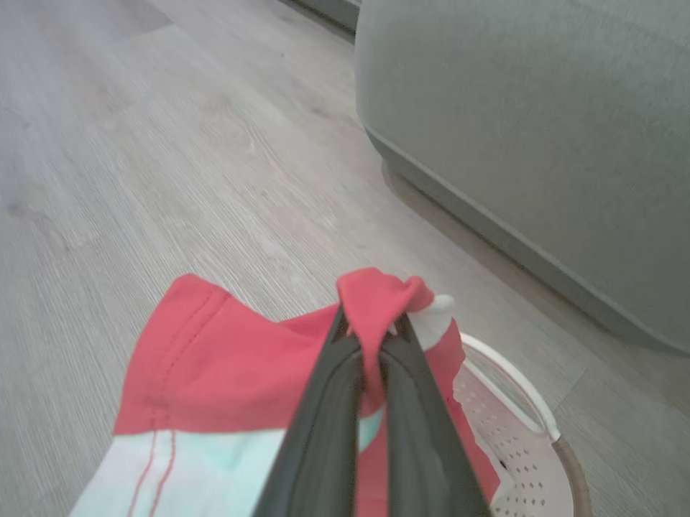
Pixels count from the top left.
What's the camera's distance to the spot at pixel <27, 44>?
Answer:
94.4 cm
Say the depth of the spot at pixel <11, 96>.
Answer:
81.3 cm
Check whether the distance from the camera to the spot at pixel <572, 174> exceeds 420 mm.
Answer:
no
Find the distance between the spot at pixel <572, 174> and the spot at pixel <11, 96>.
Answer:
112.9 cm
